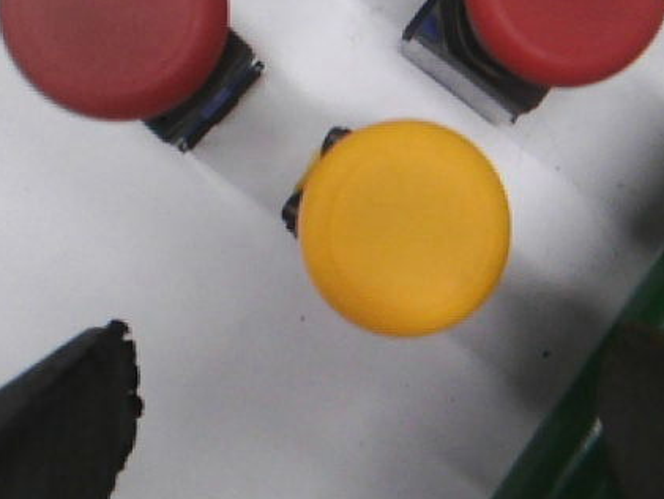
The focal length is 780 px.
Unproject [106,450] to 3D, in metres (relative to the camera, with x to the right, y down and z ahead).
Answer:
(-0.028, 0.025, 0.101)

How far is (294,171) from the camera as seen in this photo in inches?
8.40

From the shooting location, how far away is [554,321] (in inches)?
8.60

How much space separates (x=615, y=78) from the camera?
0.215 metres

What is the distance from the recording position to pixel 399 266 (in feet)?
0.458

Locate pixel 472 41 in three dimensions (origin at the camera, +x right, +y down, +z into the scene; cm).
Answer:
(3.1, -4.5, 16.6)

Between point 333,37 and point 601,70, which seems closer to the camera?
point 601,70

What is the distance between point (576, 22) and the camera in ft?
0.453

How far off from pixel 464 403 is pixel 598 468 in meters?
0.070

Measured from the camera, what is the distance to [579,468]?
0.151 meters

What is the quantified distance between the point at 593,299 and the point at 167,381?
0.394ft

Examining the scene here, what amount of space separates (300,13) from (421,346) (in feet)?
0.321

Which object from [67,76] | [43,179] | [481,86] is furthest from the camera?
[43,179]

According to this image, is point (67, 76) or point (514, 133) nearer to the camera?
point (67, 76)

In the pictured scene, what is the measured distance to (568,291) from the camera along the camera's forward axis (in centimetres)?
21.8

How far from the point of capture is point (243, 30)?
0.689ft

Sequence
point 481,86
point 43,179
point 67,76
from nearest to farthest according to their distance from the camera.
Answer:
point 67,76
point 481,86
point 43,179

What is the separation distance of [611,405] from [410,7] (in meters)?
0.135

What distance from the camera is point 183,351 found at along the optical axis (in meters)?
0.215

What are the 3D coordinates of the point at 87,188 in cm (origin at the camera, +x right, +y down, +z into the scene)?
(-6.5, -1.6, 21.1)

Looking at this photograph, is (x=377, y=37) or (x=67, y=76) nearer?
(x=67, y=76)

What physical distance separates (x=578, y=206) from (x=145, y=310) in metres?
0.123

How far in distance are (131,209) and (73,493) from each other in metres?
0.128
